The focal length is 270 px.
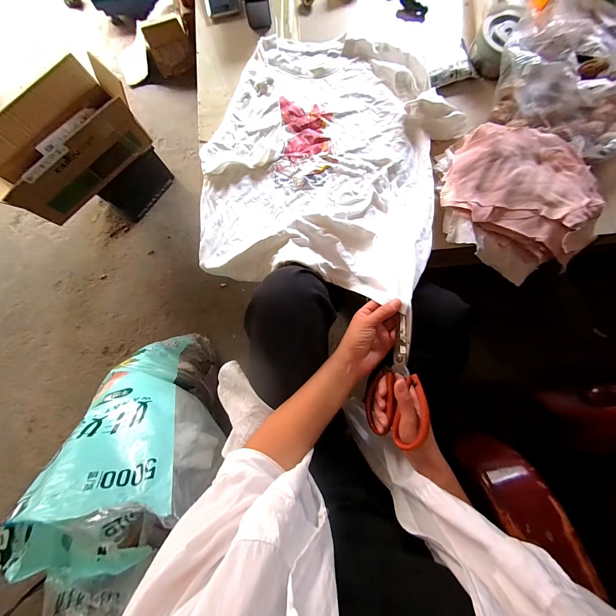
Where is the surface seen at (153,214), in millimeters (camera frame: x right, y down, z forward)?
(-570, -347, 1013)

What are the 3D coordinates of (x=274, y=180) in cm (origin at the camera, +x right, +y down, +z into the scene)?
(-6.6, -25.2, 54.1)

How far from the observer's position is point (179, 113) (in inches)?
41.38

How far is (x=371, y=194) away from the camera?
0.526 metres

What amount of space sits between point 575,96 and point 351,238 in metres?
0.467

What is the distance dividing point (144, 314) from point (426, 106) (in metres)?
1.006

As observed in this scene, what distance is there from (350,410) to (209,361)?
1.743 feet

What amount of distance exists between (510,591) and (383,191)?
1.844 ft

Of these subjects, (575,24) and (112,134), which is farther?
(112,134)

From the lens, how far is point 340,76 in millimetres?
574

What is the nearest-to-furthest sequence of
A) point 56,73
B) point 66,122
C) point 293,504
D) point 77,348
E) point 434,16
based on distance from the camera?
point 293,504 < point 434,16 < point 56,73 < point 66,122 < point 77,348

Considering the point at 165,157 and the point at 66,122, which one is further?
the point at 165,157

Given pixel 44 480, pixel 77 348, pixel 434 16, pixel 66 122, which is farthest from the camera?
pixel 77 348

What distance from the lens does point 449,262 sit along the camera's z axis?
726 millimetres

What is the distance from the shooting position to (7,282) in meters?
0.975

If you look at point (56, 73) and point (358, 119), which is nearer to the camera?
point (358, 119)

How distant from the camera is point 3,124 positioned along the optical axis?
2.241ft

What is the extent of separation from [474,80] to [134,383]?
945 mm

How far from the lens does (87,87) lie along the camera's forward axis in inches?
29.13

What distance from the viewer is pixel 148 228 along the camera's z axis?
101.4cm

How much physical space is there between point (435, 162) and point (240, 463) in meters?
0.622

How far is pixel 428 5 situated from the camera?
2.002 ft

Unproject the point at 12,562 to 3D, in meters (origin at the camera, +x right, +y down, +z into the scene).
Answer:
(-0.377, 0.325, 0.351)
